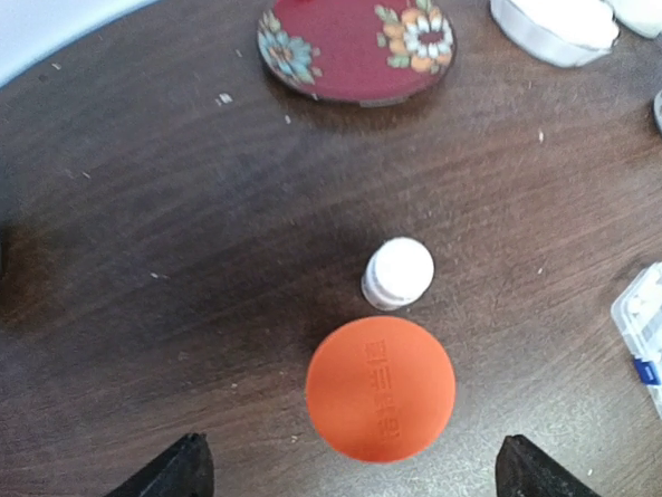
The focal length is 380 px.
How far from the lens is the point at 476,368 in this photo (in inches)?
8.70

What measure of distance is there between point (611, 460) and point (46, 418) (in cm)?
43.4

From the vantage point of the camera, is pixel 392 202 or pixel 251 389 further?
pixel 392 202

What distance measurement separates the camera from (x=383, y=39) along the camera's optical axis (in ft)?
0.905

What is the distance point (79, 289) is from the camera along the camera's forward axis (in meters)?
0.234

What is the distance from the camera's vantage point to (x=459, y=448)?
20.8 cm

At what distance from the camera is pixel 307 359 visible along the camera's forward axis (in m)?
0.223

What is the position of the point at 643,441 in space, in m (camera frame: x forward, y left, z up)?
(0.201, -0.251, -0.154)

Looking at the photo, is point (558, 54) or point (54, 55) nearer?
point (558, 54)

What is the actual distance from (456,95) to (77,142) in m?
0.316

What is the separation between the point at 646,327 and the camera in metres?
0.210

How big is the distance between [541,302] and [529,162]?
108 millimetres

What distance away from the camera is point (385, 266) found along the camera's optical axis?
0.177 meters

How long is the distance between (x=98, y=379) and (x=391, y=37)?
34.4 centimetres

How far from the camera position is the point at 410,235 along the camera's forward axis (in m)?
0.243

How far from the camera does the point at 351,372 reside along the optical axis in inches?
5.07

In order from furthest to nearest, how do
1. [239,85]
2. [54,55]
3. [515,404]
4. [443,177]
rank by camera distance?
[54,55], [239,85], [443,177], [515,404]

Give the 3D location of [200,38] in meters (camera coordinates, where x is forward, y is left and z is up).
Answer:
(0.288, 0.118, 0.188)

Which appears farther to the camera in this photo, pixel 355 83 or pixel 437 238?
pixel 355 83

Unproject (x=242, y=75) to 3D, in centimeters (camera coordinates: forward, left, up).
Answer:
(27.6, 7.2, 13.9)

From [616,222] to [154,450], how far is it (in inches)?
15.26

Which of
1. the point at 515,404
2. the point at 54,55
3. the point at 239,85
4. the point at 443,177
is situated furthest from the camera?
the point at 54,55

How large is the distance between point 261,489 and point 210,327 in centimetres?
11.0
